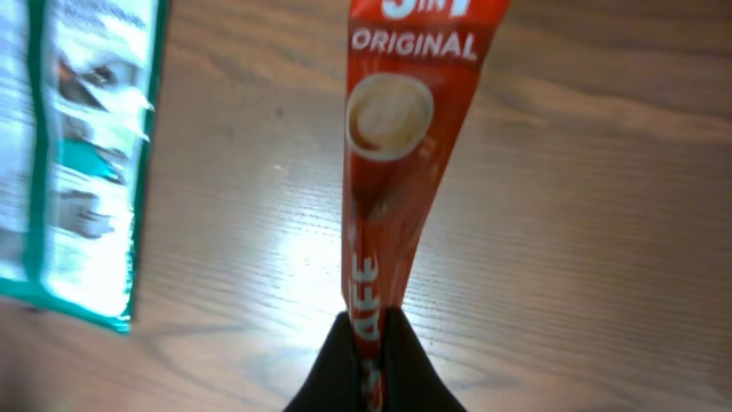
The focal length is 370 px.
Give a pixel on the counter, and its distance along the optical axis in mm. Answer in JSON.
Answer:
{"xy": [595, 229], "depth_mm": 231}

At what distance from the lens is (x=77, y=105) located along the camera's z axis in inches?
9.45

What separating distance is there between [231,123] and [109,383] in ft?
0.875

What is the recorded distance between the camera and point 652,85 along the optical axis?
8.09 inches

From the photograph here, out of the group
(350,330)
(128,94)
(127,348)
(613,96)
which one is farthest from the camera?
(127,348)

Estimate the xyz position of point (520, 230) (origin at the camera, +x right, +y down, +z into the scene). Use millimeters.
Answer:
(102, 17, 238)

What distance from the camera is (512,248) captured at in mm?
242

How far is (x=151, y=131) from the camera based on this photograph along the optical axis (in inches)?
10.01

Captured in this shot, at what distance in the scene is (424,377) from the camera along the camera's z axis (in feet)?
0.202

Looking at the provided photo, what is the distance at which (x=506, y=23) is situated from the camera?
208mm

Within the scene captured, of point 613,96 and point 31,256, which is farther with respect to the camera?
point 31,256

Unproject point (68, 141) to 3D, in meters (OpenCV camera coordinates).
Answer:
(-0.201, -0.043, 0.251)

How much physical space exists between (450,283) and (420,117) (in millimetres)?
201

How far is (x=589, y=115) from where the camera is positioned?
0.214 meters

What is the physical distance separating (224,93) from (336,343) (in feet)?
0.699

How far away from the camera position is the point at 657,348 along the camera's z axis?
0.806 ft

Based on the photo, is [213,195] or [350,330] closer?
[350,330]

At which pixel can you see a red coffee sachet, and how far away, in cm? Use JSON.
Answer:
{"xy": [403, 172], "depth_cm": 7.4}

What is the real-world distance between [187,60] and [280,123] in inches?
2.88
